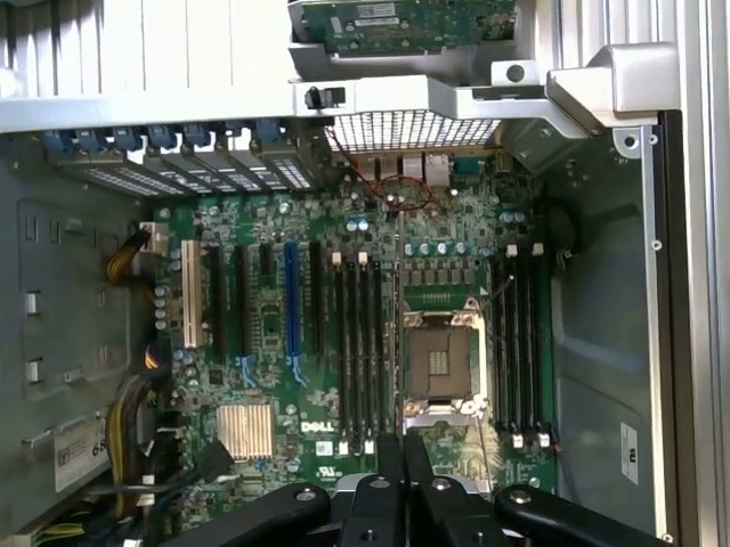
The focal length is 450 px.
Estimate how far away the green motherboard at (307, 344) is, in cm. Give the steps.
Real size ≈ 30.6 cm
Edges: (173, 358), (549, 319)
Size in the image = √((549 - 173)² + (358 - 319)²) = 378 px
Depth = focal length · real size / size in the image = 450 · 30.6 / 378 = 36.4 cm
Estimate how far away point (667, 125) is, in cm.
20.9
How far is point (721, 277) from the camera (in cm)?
20.4
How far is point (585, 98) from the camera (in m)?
0.215
